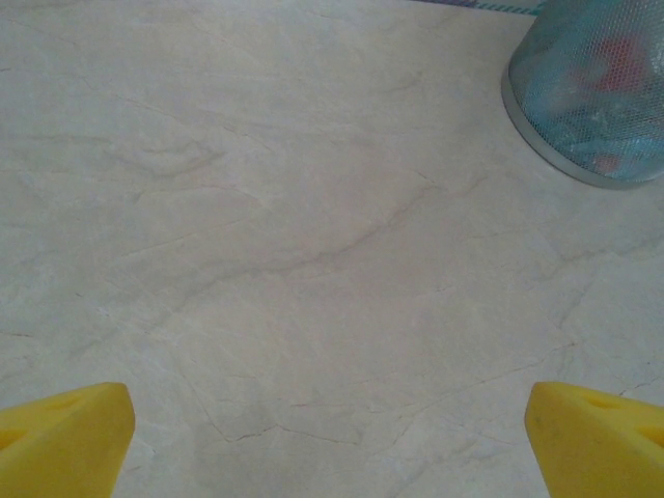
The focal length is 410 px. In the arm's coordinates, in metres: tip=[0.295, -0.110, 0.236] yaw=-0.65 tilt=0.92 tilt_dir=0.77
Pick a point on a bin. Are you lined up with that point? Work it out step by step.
Bin: pixel (591, 104)
Where the gripper would land, going straight down: (267, 432)
Offset right in the picture ~ 0.261 m
Offset up in the picture ~ 0.260 m
Picture right, in the arm's axes = (cos(yaw), sin(yaw)) = (cos(-0.65), sin(-0.65)) = (0.796, -0.605)
Picture up, in the arm's axes = (-sin(yaw), cos(yaw)) = (0.605, 0.796)
Move = offset right * picture right + offset up * picture up = 0.261 * (0.796, -0.605) + 0.260 * (0.605, 0.796) = (0.365, 0.049) m
Target = tip + move = (0.295, -0.110) + (0.365, 0.049) = (0.660, -0.061) m
Distance to move = sqrt(0.365**2 + 0.049**2) = 0.368 m
Lined up (within 0.02 m)? 0.368 >= 0.02, so no
